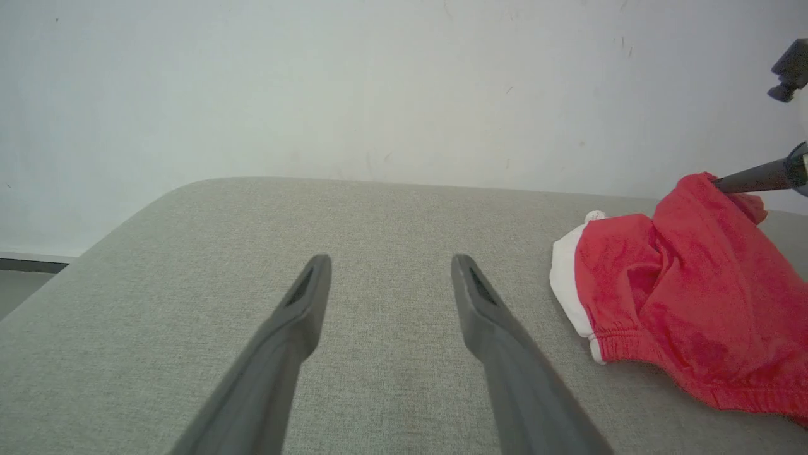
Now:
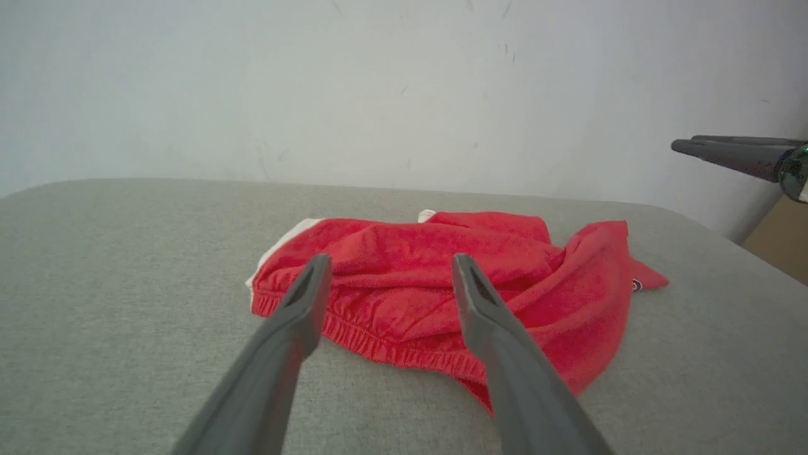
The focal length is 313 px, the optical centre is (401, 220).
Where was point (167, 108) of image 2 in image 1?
[294, 116]
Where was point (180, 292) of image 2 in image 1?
[337, 274]
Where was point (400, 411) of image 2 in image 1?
hidden
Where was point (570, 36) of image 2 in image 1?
[694, 25]
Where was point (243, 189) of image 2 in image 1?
[363, 187]
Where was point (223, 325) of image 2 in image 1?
[377, 303]
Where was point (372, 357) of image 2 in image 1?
hidden
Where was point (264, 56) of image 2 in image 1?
[378, 66]
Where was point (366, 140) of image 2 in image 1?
[466, 141]
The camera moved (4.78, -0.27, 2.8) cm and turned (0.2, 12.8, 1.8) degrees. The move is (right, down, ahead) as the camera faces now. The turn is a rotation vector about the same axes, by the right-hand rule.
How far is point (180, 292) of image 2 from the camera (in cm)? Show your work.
Match in image 1: (337, 274)
Lens distortion: small
Corrected for the turn = (337, 274) rotated by (-0.2, -12.8, -1.8) degrees = (261, 283)
Disparity in x = 261 - 180 = 81 px
Pixels from centre = 261 - 401 = -140 px
Depth = (focal length * move right - pixels from centre * move ahead) / disparity = (313 * 4.78 - (-140) * 2.8) / 81 = (1496.14 - (-392)) / 81 = 1888.14 / 81 = 23.3 cm
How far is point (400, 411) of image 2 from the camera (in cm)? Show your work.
Match in image 1: hidden, so can't triangulate
Estimated depth ≈ 18.0 cm
